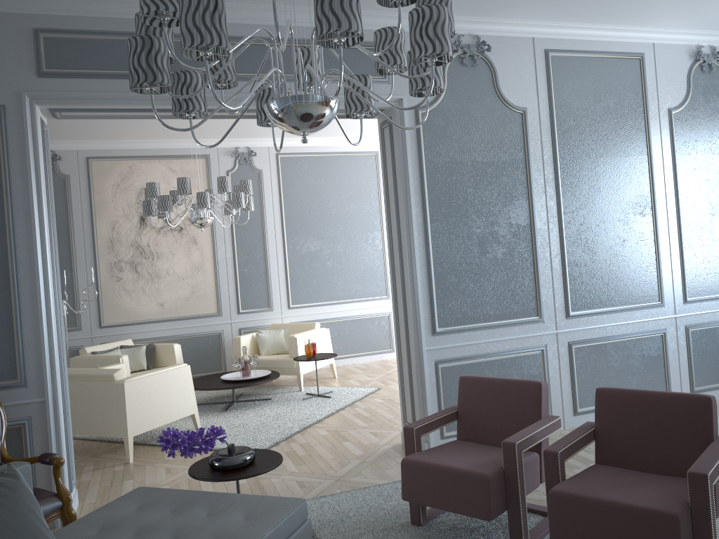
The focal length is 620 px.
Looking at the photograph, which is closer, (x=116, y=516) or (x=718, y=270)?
(x=116, y=516)

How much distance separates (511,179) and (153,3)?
2974 millimetres

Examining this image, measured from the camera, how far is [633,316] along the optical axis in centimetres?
442

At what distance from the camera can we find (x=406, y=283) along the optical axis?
3.92m

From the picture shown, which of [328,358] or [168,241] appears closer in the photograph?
[328,358]

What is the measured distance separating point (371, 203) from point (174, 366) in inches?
144

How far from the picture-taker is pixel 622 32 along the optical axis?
443 cm

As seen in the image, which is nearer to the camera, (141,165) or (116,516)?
(116,516)

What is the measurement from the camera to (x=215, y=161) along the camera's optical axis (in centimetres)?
710

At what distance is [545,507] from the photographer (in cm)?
291

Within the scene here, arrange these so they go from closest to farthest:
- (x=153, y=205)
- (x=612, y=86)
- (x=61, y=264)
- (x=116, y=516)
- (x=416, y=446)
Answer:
1. (x=116, y=516)
2. (x=416, y=446)
3. (x=612, y=86)
4. (x=153, y=205)
5. (x=61, y=264)

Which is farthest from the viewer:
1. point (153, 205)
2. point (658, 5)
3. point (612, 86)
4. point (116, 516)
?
point (153, 205)

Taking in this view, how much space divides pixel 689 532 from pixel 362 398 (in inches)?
147

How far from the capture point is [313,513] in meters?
3.10

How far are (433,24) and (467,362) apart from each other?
8.82 feet

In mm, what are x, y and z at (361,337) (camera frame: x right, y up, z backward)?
(21, -968, -7595)

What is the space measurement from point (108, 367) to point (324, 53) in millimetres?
3045

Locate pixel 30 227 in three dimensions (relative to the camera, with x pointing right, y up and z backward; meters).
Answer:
(-1.69, 0.16, -3.21)

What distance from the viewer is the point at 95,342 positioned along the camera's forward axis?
6640mm

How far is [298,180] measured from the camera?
7402 mm

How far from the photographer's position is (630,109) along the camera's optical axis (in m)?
4.46

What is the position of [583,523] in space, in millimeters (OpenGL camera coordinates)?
(784, -925, -2175)

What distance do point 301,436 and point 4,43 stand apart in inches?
122
